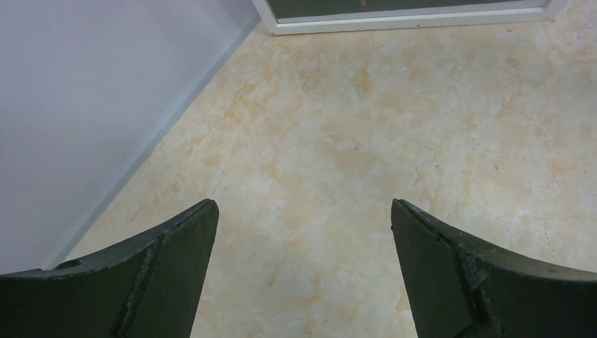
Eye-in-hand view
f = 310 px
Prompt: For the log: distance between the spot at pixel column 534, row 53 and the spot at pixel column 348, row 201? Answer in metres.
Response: 0.331

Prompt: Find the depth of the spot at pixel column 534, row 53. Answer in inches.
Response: 16.4

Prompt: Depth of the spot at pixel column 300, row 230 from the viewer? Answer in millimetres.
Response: 406

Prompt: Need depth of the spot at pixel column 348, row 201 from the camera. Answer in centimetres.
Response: 40.5

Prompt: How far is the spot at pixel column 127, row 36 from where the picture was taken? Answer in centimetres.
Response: 44.0

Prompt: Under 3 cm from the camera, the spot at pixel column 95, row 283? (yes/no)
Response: No

